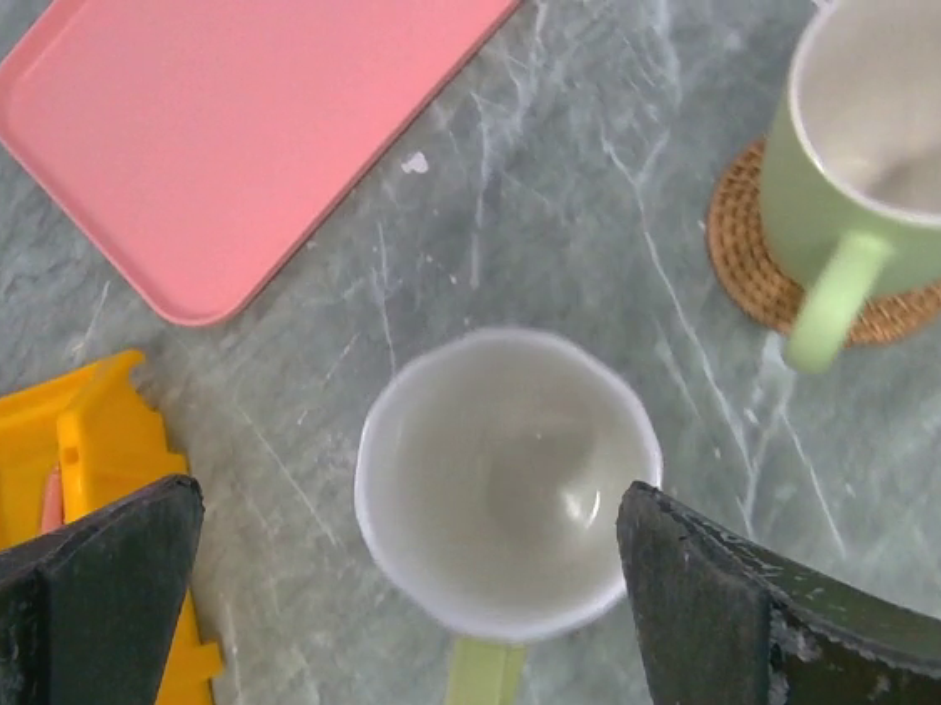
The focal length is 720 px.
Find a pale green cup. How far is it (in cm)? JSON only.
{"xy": [507, 446], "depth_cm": 24.4}
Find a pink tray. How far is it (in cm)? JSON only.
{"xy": [198, 117], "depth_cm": 37.8}
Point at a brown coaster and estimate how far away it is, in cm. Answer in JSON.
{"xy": [762, 291], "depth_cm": 29.2}
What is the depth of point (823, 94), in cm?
22.5
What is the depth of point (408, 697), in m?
0.31
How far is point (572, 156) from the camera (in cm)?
32.7
